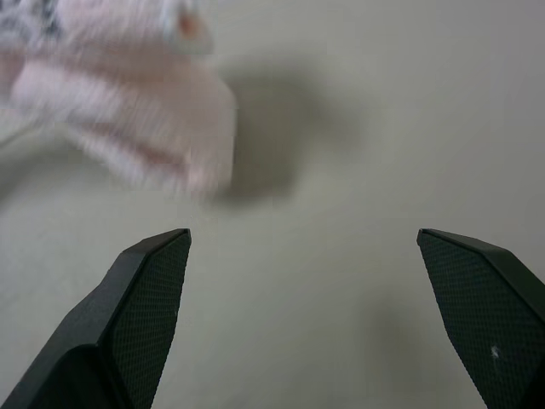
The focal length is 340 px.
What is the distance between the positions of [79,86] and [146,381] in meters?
0.125

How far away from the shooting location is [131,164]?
168 mm

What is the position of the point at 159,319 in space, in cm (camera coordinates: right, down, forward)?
(-2.5, 2.6, 7.6)

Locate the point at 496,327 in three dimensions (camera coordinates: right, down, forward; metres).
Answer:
(0.047, 0.026, 0.069)

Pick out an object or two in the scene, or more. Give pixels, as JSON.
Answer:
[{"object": "lifted towel", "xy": [129, 112]}]

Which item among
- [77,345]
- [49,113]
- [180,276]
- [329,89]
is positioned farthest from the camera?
[329,89]

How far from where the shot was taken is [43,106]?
14.5 centimetres

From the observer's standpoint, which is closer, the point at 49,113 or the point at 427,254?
the point at 427,254

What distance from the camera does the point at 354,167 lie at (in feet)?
0.654

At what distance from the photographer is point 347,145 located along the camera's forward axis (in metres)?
0.210

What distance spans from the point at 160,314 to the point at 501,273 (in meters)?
0.074

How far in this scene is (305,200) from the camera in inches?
7.59

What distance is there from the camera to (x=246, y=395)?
0.108m

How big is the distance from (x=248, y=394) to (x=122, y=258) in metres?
0.065

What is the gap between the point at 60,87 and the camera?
141 millimetres

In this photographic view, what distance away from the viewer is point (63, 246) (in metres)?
0.214

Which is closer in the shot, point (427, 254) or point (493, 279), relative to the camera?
point (493, 279)

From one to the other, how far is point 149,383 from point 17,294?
18.5 centimetres
